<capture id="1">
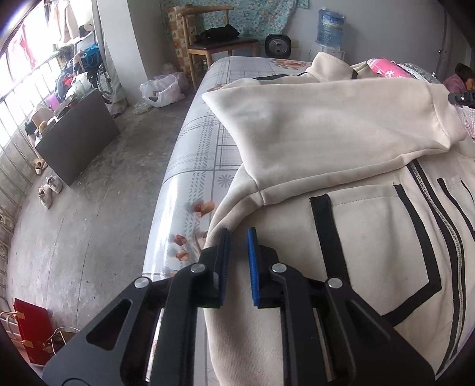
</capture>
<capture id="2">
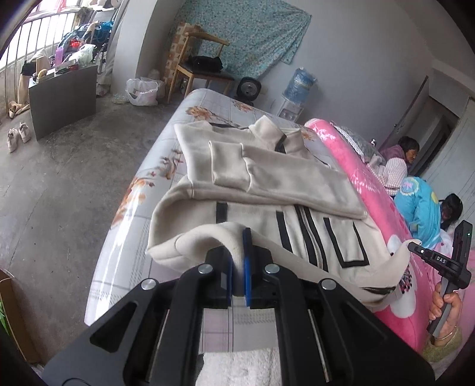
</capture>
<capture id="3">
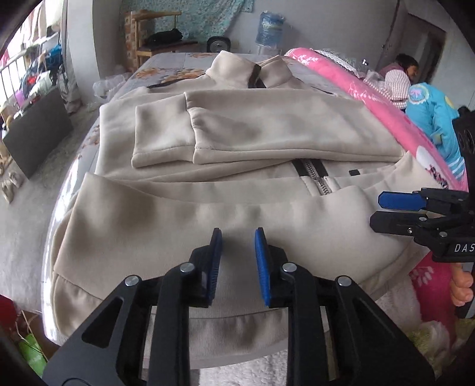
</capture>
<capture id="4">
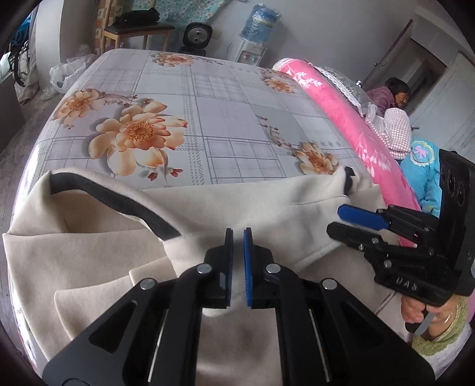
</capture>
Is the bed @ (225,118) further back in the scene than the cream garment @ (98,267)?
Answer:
Yes
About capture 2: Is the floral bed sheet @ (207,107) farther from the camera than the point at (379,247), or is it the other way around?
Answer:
The floral bed sheet @ (207,107)
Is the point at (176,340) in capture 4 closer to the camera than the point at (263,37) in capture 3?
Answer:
Yes
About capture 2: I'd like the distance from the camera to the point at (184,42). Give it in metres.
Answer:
About 1.251 m
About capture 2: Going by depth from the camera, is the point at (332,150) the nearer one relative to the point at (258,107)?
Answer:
Yes
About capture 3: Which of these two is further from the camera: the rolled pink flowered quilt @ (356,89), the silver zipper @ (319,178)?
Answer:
The rolled pink flowered quilt
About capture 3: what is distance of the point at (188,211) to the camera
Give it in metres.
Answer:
About 0.135 m
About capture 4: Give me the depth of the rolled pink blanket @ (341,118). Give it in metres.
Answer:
About 0.429 m
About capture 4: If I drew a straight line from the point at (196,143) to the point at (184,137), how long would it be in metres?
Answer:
About 0.017 m
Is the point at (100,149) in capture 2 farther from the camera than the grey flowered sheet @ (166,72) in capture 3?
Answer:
Yes
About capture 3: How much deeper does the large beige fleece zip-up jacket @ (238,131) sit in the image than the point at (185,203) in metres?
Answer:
About 0.058 m
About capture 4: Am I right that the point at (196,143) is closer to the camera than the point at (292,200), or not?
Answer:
No
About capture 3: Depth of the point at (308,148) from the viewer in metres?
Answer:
About 0.188 m
